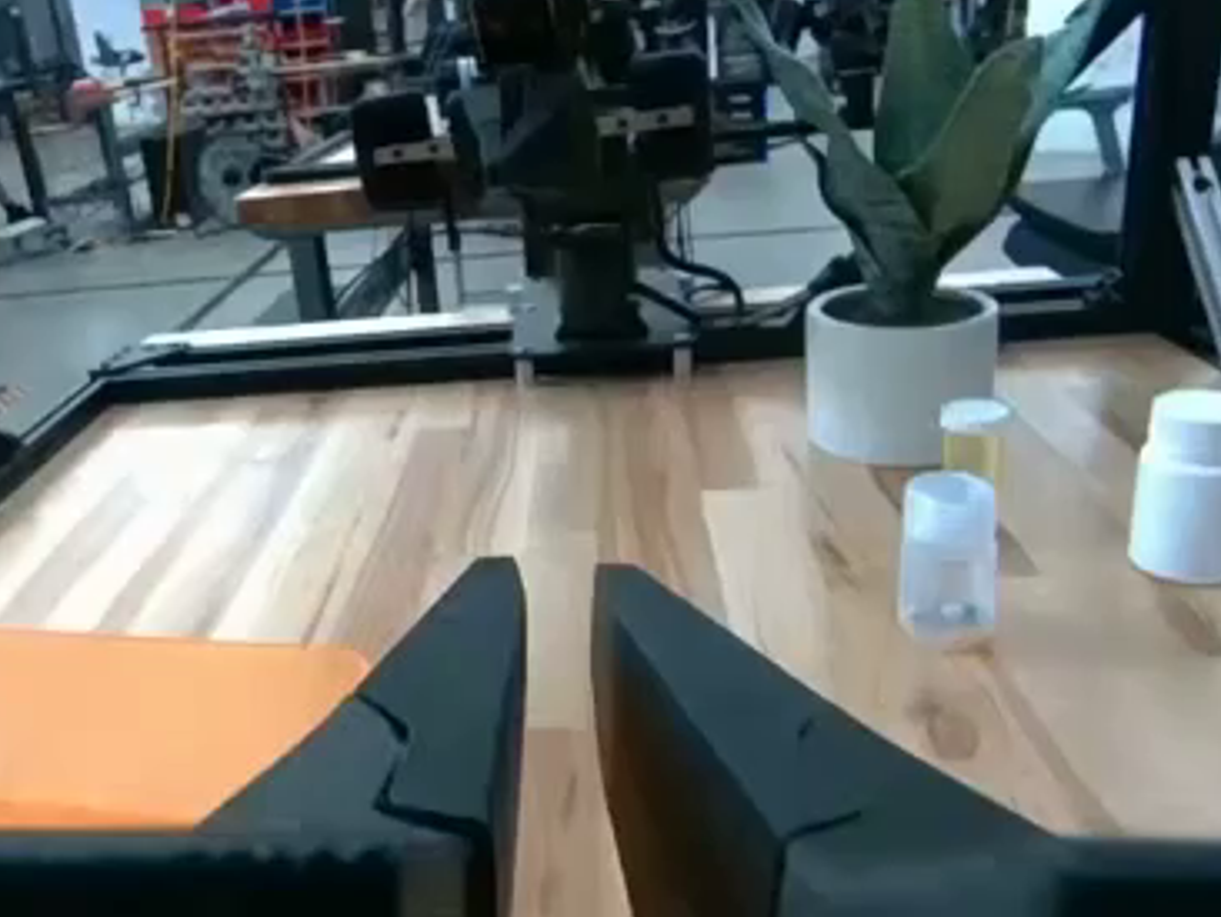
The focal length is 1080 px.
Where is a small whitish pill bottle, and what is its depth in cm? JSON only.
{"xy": [952, 525], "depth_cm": 40.1}
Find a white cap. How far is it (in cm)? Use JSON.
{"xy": [1205, 421], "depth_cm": 40.9}
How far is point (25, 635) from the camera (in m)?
0.375
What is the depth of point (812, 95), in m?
0.519
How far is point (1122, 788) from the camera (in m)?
0.337
